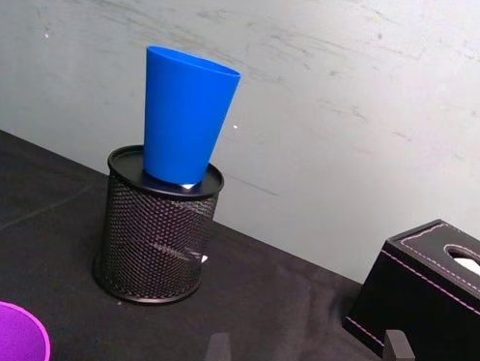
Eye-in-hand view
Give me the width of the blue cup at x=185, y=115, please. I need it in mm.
Roughly 50 millimetres
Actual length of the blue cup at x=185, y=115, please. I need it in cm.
Roughly 9.3 centimetres
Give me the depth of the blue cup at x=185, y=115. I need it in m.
Roughly 0.239 metres
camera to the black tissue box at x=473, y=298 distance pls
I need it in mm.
Roughly 264 millimetres
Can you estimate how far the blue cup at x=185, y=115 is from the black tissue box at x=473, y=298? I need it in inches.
Roughly 9.1 inches
